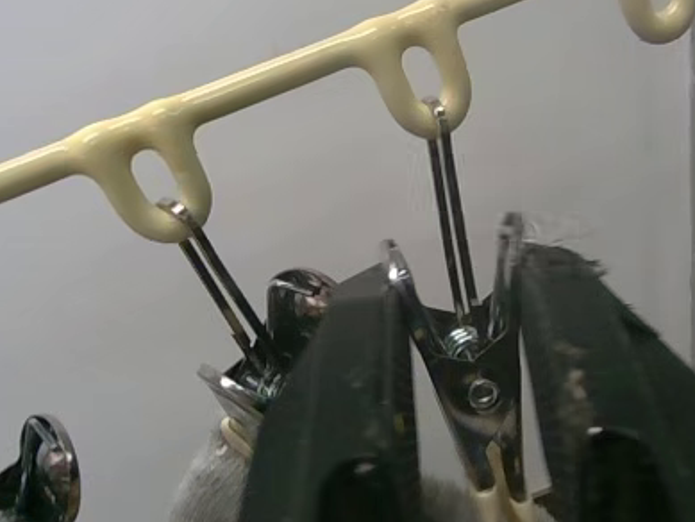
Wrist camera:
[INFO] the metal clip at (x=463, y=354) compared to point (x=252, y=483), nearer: Point (x=252, y=483).
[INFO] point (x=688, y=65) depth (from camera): 79.7 cm.
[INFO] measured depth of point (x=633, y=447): 6.5 cm.
